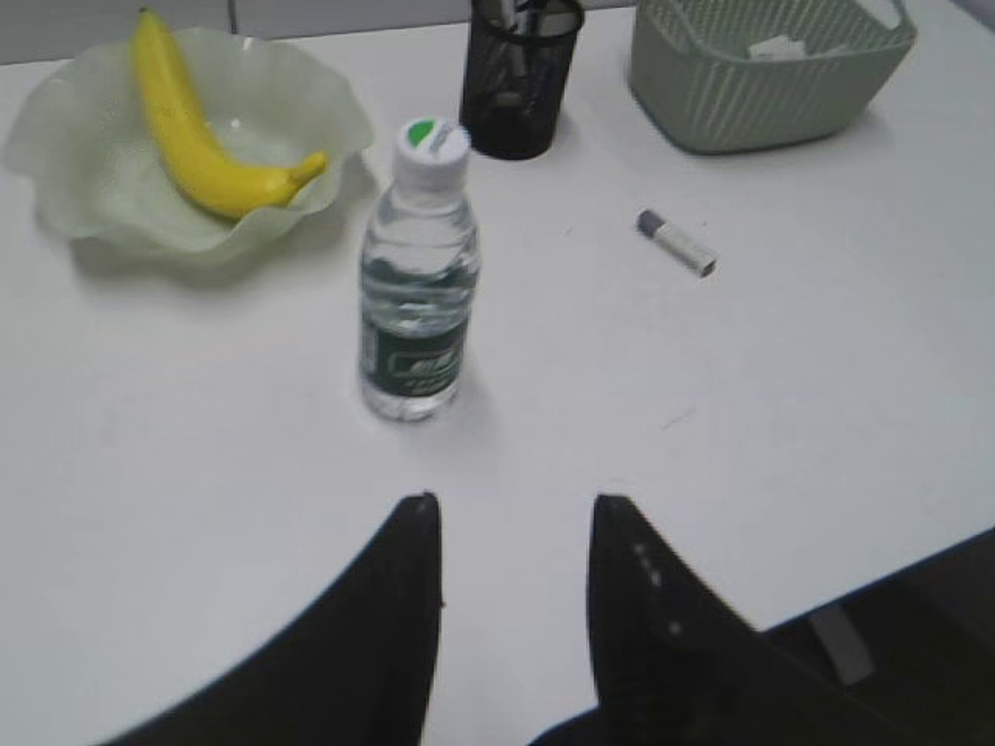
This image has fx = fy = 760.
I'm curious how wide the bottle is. 5.4 centimetres
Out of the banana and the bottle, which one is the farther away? The banana
